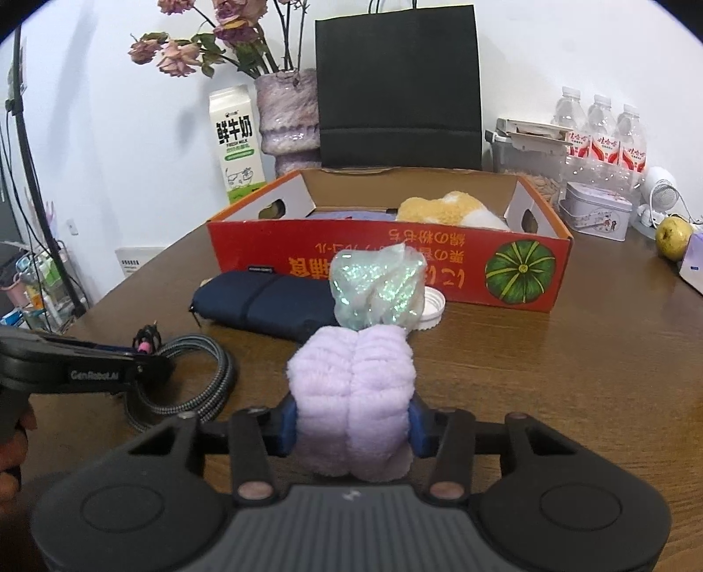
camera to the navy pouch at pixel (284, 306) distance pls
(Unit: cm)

About 23.3 cm.

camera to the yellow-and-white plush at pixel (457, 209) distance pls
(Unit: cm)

About 31.5 cm.

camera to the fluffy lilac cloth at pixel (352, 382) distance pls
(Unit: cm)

About 11.9 cm.

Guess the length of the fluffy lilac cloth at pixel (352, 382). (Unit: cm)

It's about 6.1 cm long.

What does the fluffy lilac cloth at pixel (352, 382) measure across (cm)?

Just about 4.0 cm.

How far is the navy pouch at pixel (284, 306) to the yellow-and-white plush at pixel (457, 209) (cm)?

Straight line: 20.6 cm.

